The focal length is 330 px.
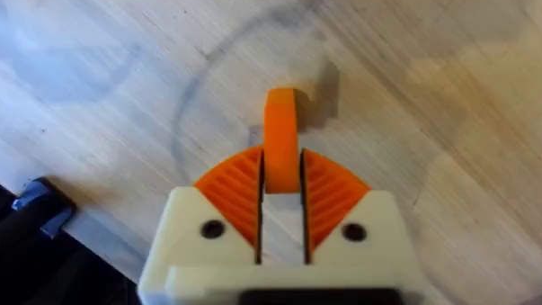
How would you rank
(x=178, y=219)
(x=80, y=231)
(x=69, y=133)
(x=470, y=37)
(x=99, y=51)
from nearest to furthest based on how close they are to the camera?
(x=178, y=219) → (x=470, y=37) → (x=99, y=51) → (x=69, y=133) → (x=80, y=231)

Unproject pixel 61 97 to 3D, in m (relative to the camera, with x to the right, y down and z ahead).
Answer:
(-0.174, -0.046, 0.274)

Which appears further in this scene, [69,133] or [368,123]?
[69,133]

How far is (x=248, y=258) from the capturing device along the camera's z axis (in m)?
0.124

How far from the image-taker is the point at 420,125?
24.4 cm

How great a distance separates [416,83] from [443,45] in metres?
0.029

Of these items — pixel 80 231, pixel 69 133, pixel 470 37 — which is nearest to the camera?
pixel 470 37

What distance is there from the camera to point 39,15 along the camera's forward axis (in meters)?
0.250

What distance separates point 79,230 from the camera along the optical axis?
1.082ft

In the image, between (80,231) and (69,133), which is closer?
(69,133)

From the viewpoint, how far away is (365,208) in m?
0.151

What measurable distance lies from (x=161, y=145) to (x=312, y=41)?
0.150m

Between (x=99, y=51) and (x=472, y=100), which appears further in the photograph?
(x=99, y=51)

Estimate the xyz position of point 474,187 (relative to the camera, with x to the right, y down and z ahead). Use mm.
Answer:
(160, 28, 257)

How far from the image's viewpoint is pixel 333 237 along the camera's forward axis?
13.7cm

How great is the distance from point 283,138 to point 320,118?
75mm

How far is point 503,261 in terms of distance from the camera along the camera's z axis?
28.0 cm

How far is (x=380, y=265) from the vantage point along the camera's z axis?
0.122m

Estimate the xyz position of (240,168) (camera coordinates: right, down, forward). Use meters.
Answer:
(-0.016, 0.009, 0.177)

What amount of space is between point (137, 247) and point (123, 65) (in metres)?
0.178

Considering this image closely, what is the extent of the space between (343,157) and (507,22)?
0.140 meters

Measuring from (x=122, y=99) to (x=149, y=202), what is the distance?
0.319 feet

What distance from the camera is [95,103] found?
0.893 ft
